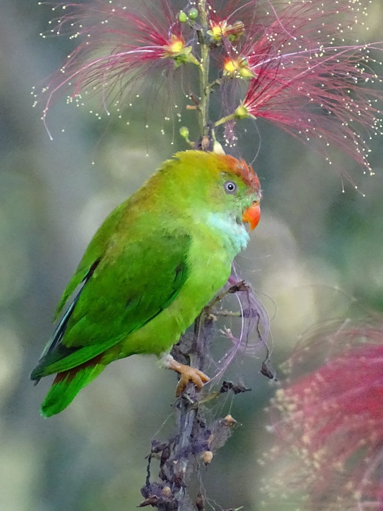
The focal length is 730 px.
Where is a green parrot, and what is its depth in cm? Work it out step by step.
Position in the image: (151, 271)
Opposite edges: (41, 411), (241, 160)
Size in the image = sqrt((241 - 41)**2 + (411 - 160)**2) = 321 px
Real size ~ 12.8 cm
Distance = focal length * real size / size in the image = 730 * 12.8 / 321 = 29.1 cm
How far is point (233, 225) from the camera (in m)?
0.301
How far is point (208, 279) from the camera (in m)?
0.291
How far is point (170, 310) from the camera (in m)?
0.295
